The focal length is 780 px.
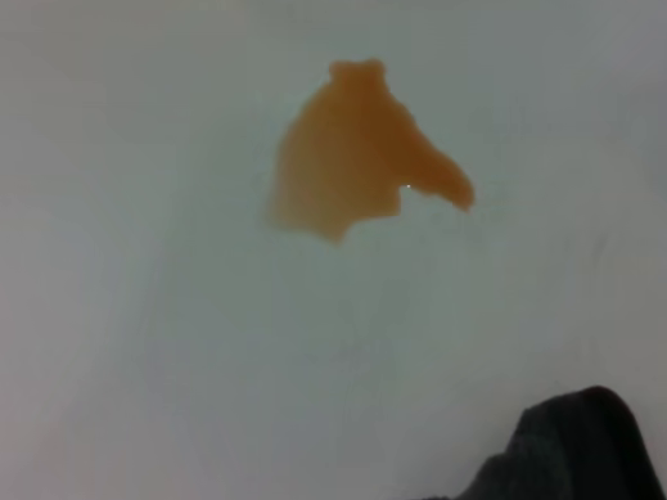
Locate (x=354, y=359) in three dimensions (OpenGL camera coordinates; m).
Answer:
(0.006, -0.031, -0.218)

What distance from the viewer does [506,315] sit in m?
0.225

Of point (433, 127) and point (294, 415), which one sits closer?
point (294, 415)

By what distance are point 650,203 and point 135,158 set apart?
0.161 m

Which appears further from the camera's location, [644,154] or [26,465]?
[644,154]

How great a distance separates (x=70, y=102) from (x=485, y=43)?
5.48 inches

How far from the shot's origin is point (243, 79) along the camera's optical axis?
0.257 metres

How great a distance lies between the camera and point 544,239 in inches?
9.28

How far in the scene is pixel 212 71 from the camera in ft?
0.848

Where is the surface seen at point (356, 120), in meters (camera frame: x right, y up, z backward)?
(0.008, 0.042, -0.252)

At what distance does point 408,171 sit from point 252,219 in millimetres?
51

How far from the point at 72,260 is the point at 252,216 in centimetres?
5.4

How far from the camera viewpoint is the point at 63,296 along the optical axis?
225 mm

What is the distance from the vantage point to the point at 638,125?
9.99 inches

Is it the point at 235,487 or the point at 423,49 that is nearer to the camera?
the point at 235,487

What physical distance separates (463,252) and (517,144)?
4.3 cm

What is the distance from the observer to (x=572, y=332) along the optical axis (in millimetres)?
223

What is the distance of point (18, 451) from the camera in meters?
0.207

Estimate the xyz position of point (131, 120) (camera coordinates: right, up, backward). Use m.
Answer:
(-0.065, 0.042, -0.250)

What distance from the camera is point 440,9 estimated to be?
272 mm

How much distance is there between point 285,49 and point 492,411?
0.447ft
